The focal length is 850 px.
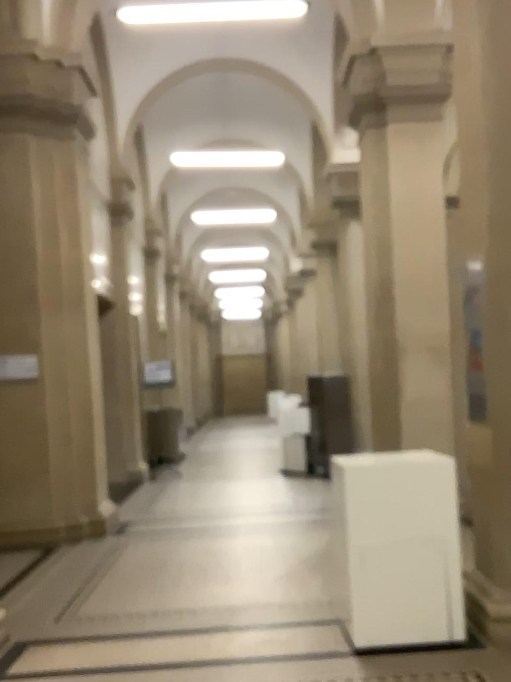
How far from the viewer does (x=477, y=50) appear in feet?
15.4

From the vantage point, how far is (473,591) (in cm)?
460

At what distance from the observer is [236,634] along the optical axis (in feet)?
15.5

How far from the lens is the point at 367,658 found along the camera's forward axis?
167 inches

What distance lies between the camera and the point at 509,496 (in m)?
4.49

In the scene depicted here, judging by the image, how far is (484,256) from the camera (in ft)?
15.0

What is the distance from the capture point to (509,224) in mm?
4496

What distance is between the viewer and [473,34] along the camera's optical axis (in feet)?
15.5

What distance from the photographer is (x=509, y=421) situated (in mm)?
4456

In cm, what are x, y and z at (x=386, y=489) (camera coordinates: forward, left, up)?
(443, -69, -78)
